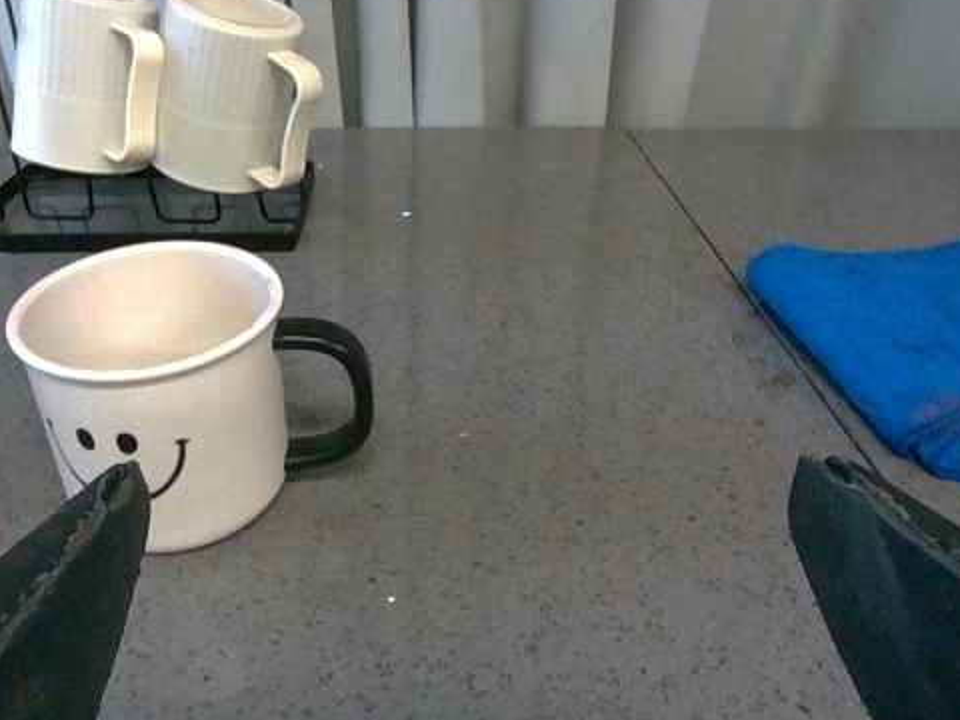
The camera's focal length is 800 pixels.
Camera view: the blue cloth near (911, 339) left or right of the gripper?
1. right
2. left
1
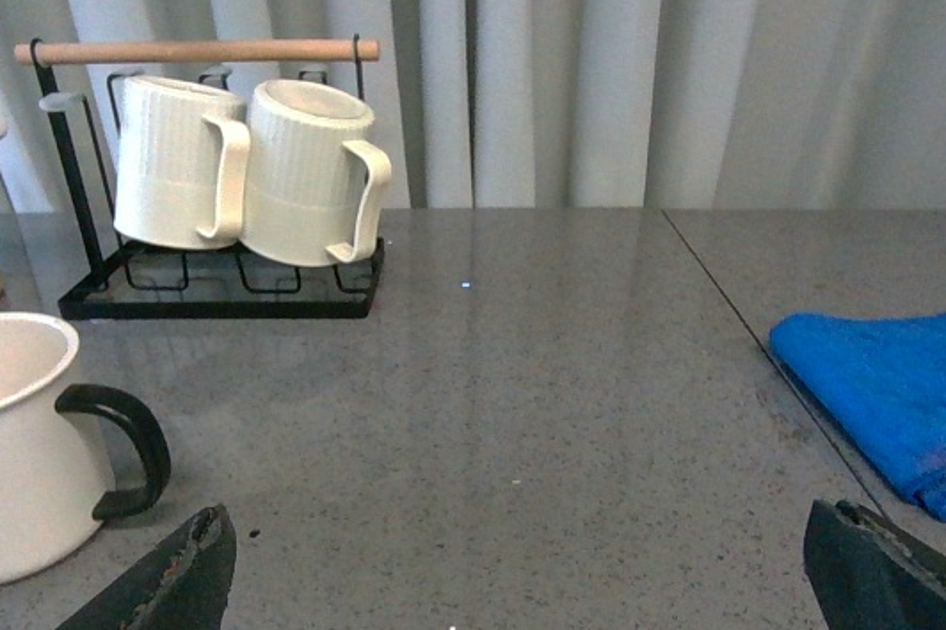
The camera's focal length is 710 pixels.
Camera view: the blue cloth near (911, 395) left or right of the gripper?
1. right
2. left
1
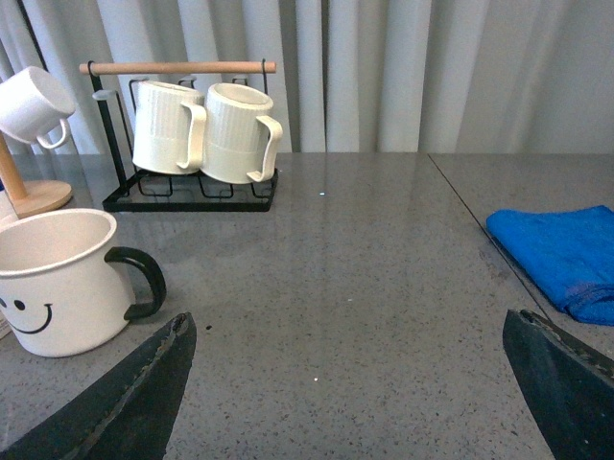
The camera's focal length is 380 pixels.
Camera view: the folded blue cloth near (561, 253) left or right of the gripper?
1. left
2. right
2
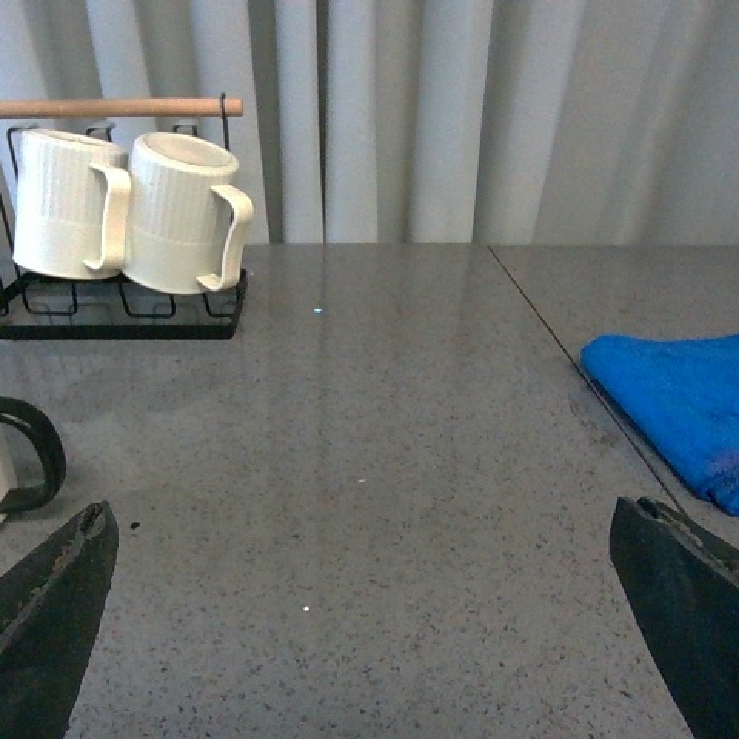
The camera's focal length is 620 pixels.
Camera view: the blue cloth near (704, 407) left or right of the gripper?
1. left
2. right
2
